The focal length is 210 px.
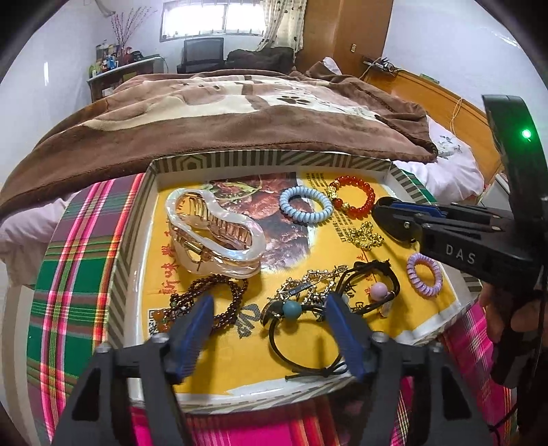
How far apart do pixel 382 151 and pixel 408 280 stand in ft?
1.61

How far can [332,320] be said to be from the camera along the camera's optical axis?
0.10 m

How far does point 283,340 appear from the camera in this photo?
132 mm

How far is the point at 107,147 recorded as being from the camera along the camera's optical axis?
0.33 m

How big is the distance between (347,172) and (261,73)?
4.941 feet

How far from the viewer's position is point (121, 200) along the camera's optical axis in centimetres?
20.1

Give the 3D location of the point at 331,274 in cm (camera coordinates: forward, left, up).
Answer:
(16.7, -4.9, -2.8)

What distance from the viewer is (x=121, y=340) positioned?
0.10 m

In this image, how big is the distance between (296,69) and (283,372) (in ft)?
8.35

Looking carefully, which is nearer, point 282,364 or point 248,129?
point 282,364

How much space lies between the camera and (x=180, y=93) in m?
0.53

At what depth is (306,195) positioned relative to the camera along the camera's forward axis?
0.23 metres

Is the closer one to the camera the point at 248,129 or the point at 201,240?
the point at 201,240

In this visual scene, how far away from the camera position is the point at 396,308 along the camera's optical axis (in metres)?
0.15

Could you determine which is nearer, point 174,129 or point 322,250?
point 322,250

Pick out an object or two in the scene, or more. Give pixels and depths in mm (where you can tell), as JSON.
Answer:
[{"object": "dark bead bracelet", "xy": [219, 291]}, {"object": "teal bead", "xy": [291, 308], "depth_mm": 131}, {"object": "red bead bracelet", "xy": [356, 202]}, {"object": "gold chain", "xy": [365, 236]}, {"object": "purple spiral tie", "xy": [424, 274]}, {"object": "striped-rim tray", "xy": [274, 161], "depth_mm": 238}]

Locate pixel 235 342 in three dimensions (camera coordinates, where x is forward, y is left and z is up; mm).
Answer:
(127, 24, -68)

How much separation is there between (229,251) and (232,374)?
0.08 m
